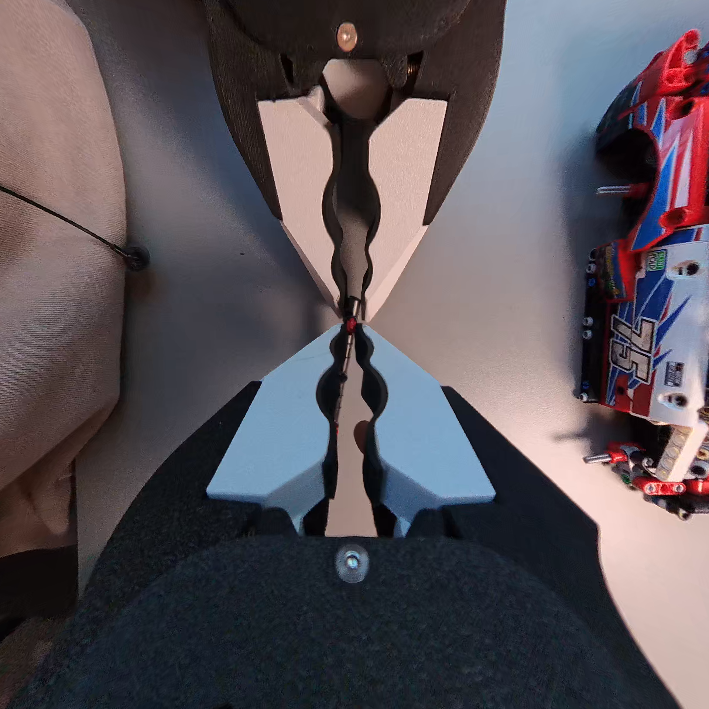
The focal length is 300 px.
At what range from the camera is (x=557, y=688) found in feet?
0.124

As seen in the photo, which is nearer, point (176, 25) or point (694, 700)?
point (176, 25)

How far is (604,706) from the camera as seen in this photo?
3.7 centimetres

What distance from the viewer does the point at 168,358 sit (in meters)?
0.190

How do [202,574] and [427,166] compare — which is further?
[427,166]

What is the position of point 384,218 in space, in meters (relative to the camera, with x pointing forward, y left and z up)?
(0.124, -0.013, 0.057)

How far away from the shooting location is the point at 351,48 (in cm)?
8.8

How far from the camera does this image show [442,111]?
9.9cm

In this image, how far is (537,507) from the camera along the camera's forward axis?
6.2cm

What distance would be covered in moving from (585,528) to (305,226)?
0.817 ft

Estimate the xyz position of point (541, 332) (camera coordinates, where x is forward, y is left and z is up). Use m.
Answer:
(0.190, -0.120, 0.014)

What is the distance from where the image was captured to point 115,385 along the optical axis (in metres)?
0.183

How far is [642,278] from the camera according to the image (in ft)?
0.522

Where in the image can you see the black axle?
[343, 368]

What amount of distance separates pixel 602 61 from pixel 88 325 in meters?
0.328

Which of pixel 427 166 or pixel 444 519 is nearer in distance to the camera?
pixel 444 519

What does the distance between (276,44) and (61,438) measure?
0.206 meters

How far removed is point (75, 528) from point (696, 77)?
1.477 feet
